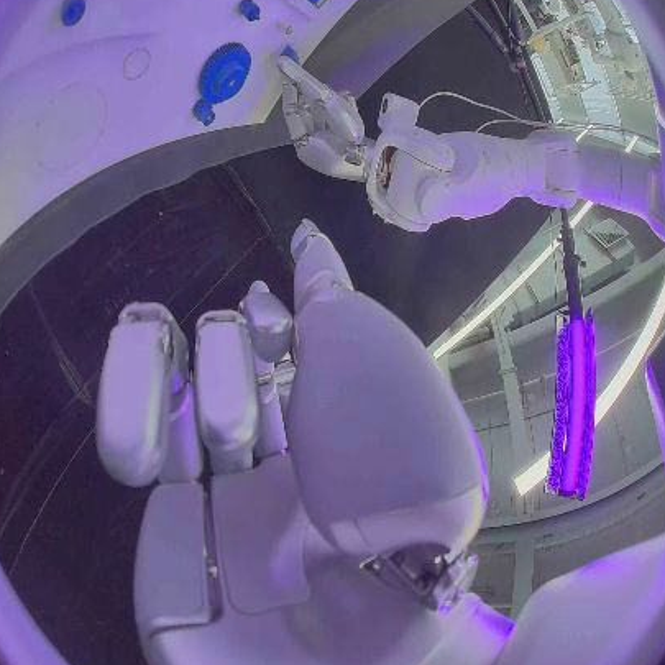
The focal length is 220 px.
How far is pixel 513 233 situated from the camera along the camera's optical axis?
103.4 centimetres

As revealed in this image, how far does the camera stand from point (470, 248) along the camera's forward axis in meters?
1.08

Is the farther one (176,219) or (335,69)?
(176,219)

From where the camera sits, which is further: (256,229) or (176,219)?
(256,229)

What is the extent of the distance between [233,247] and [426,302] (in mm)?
1050

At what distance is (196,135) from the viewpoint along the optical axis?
20.8 cm

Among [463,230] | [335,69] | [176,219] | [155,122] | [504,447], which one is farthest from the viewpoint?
[504,447]

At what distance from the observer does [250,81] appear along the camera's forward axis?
19.7 cm

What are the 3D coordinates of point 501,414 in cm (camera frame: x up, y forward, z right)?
(-86.8, 229.8, 216.0)

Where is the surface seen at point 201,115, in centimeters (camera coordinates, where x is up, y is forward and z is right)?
(18.9, 16.9, -14.4)

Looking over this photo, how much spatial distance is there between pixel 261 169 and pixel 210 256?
1.081ft

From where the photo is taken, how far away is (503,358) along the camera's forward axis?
2193mm

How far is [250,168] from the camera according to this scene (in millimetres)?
701

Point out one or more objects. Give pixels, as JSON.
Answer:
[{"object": "gear", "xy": [224, 73]}, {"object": "board", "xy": [71, 138]}]

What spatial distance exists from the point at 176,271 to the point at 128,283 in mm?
175

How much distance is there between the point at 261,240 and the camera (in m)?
0.80

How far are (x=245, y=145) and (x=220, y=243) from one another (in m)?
0.46

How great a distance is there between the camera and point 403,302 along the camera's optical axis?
1.24 meters
